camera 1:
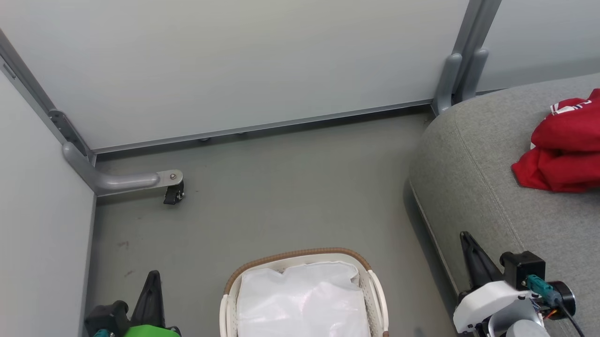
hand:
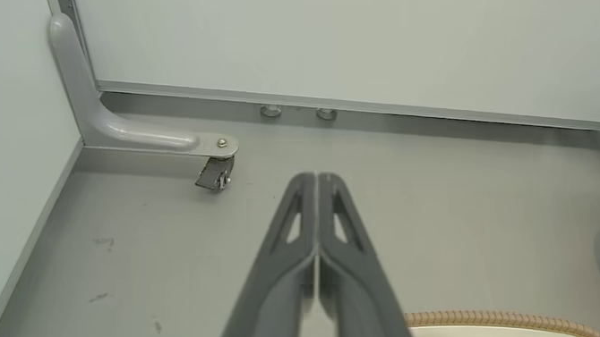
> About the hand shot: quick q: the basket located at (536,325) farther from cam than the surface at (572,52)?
no
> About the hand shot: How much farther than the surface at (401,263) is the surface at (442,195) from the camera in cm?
10.2 centimetres
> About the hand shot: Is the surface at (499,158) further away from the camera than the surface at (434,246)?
yes
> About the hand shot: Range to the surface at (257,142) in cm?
74.7 centimetres
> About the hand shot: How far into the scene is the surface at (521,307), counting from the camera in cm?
57.7 centimetres
